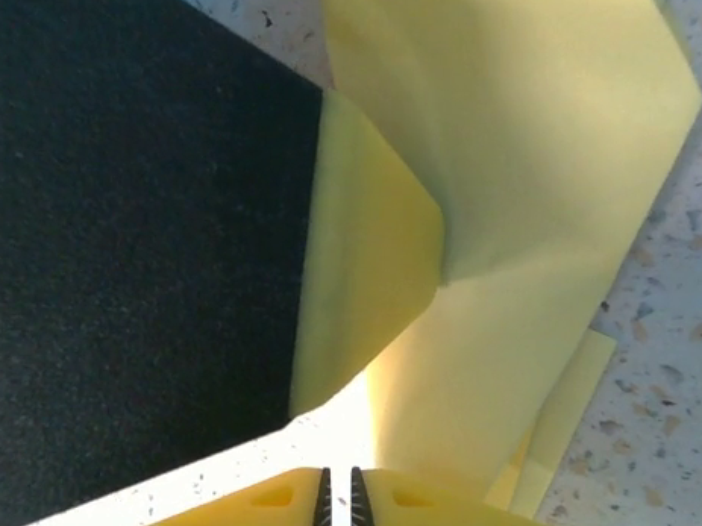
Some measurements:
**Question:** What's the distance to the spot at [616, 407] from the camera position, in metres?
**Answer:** about 0.091 m

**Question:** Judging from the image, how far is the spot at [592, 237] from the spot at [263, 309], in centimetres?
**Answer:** about 5.4 cm

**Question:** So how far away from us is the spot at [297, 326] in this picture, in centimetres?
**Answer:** about 6.3 cm

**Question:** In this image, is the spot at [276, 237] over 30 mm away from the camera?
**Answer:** yes

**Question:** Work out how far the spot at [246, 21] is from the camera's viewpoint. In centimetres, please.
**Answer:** about 11.5 cm

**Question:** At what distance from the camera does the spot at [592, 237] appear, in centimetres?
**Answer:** about 8.9 cm

